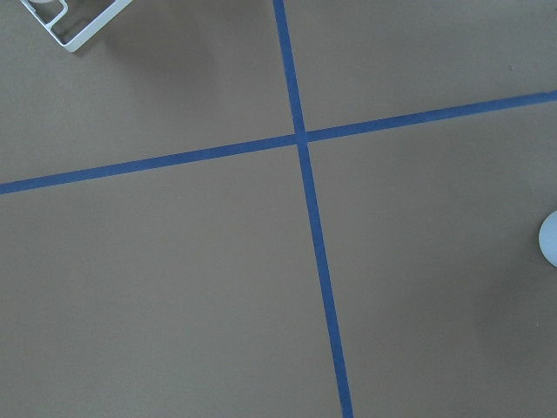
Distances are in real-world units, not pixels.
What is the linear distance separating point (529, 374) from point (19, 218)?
1.649 ft

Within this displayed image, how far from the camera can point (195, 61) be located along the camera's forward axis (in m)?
0.39

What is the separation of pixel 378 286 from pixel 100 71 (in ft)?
1.10

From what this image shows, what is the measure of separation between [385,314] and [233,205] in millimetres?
175

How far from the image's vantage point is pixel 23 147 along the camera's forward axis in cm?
38.9

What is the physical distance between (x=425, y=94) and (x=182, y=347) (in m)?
0.33

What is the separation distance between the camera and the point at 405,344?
0.38 meters

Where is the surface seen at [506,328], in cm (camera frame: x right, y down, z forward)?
(21.1, 10.9, 37.5)

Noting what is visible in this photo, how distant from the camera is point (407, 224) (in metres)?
0.38

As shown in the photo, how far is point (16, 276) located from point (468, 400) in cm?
44.1

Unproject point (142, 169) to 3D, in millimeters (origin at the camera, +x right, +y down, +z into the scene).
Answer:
(-130, -40, 387)

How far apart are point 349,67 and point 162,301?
28.3 centimetres

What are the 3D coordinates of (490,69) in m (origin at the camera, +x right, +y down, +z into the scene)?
(0.199, -0.134, 0.380)

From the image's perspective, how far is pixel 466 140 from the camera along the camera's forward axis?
379 mm

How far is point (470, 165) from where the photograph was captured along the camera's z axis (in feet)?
1.24

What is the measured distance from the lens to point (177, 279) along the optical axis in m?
0.38

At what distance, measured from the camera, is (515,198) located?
0.38 m

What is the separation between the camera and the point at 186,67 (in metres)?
0.39
